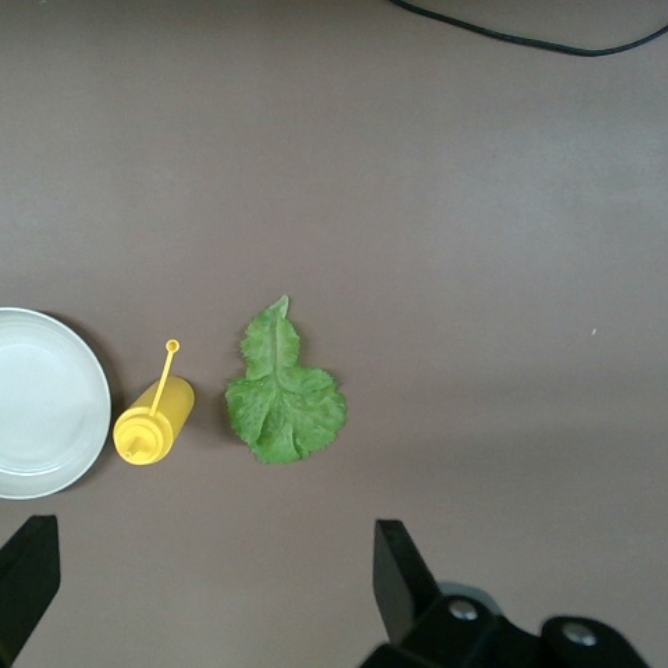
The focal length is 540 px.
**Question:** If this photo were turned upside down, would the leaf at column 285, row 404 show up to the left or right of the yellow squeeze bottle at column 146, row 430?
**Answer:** Left

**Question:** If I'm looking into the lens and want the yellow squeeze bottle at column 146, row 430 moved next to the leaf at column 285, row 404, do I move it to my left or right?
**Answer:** Left

